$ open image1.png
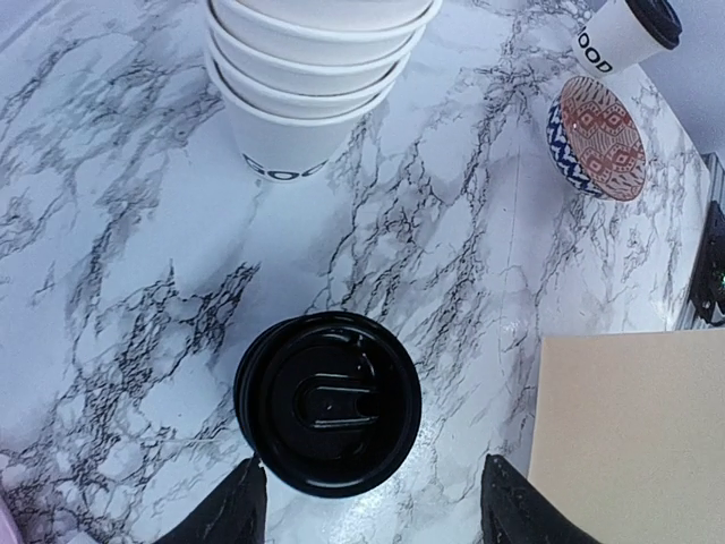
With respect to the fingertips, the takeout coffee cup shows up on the right side of the frame.
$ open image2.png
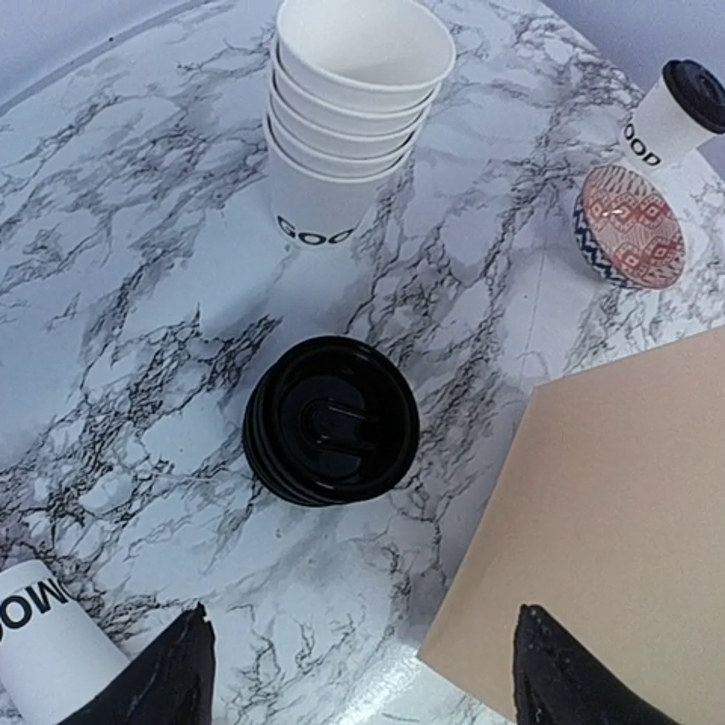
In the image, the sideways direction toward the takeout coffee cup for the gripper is left.
